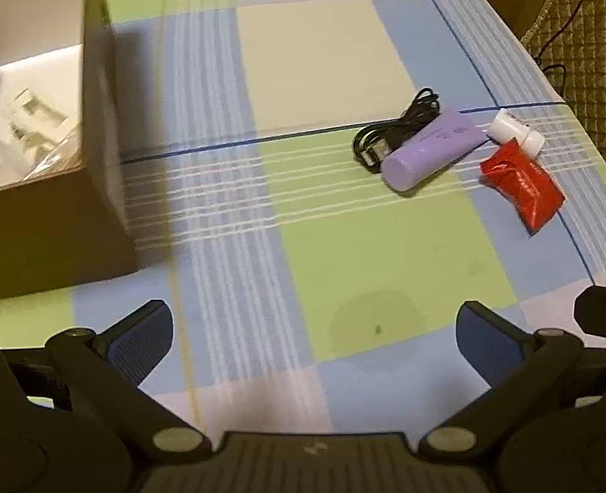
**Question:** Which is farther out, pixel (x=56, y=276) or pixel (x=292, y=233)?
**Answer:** pixel (x=292, y=233)

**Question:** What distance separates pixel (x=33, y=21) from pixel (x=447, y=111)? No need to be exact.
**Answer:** 38 cm

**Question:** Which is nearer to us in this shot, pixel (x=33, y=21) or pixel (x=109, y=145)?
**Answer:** pixel (x=109, y=145)

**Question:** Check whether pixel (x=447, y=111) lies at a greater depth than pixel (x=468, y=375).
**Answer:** yes

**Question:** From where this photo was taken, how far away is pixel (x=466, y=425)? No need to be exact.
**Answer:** 7 cm

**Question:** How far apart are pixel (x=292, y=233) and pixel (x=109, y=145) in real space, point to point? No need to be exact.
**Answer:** 13 cm

